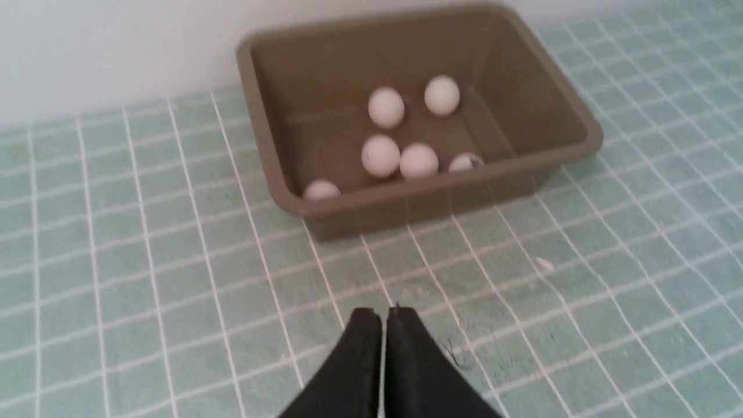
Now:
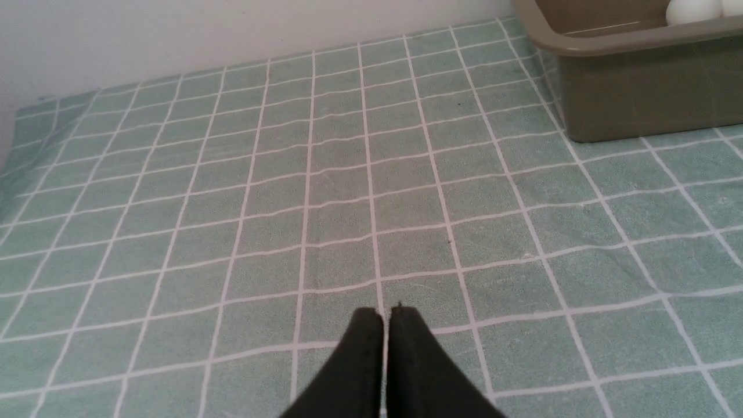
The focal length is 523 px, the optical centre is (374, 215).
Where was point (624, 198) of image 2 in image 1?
[347, 297]
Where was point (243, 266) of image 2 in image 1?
[49, 401]
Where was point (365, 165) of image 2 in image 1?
[149, 272]
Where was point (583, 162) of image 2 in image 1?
[321, 262]
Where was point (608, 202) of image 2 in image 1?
[337, 301]
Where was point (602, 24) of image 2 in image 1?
[340, 108]
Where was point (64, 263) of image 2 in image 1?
out of view
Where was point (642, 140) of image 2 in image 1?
[361, 238]
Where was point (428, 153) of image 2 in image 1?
[204, 256]
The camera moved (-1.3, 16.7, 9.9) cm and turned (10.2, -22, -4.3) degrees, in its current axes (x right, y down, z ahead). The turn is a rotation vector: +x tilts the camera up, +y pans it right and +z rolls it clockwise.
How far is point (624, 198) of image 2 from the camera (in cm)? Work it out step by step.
Same point in image 1: (347, 297)
Lens distortion: small
Without the rotation = (347, 297) rotated by (-10.2, 22, 4.3) degrees = (548, 410)
Shift in y = 410 − 198 = 212 px
Pixels from centre = 410 − 215 = 195 px
Depth = (focal length × move down − pixels from centre × move ahead) / shift = (523 × 16.7 − 195 × 9.9) / 212 = (8734.1 − 1930.5) / 212 = 6803.6 / 212 = 32.1 cm
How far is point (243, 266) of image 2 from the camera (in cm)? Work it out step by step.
Same point in image 1: (49, 401)
Lens distortion: small
Without the rotation = (49, 401) rotated by (-10.2, 22, 4.3) degrees = (256, 460)
Shift in y = 460 − 266 = 194 px
Pixels from centre = 460 − 215 = 245 px
Depth = (focal length × move down − pixels from centre × move ahead) / shift = (523 × 16.7 − 245 × 9.9) / 194 = (8734.1 − 2425.5) / 194 = 6308.6 / 194 = 32.5 cm
